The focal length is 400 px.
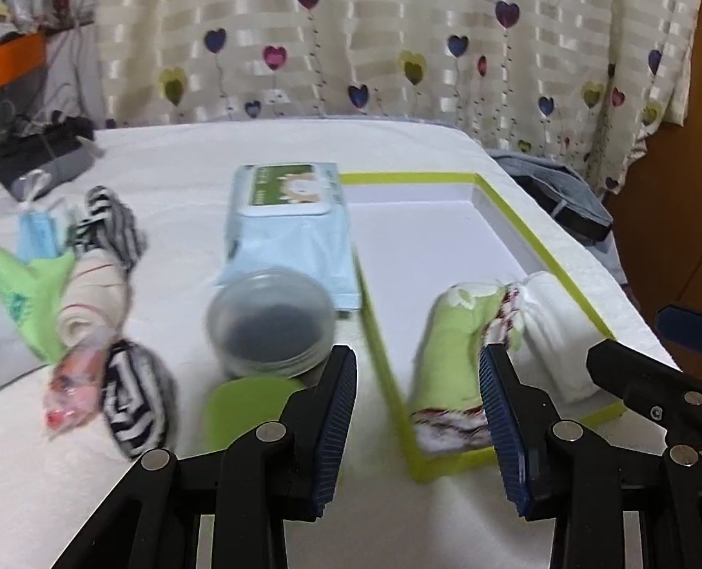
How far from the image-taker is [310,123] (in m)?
0.557

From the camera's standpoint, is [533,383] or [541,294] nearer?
[533,383]

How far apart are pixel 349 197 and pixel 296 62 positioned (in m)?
0.472

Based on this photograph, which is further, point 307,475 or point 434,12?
point 434,12

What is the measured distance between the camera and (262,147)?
0.492 metres

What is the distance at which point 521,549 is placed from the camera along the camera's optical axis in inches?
6.26

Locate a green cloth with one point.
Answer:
(23, 293)

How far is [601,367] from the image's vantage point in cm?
12.3

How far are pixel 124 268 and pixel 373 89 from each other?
23.83 inches

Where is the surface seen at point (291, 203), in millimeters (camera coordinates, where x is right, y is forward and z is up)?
(-41, 261, 53)

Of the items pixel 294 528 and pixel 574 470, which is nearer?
pixel 574 470

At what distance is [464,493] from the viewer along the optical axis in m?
0.187

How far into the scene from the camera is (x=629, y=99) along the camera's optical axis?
70.7 centimetres

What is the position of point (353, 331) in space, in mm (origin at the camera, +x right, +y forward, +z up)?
(1, 273, -33)

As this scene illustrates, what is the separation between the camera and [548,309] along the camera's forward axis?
255 millimetres

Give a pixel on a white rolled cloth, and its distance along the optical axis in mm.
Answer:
(558, 332), 239 mm

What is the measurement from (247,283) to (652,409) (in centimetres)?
20.0

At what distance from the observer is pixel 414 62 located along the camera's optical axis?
71.0 centimetres

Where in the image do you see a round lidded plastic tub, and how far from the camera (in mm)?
(271, 322), 203 mm

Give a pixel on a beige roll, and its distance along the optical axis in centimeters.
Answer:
(87, 313), 22.0 centimeters

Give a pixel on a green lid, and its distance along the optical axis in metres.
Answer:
(249, 409), 0.161 metres

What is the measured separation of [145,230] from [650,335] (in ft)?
1.549
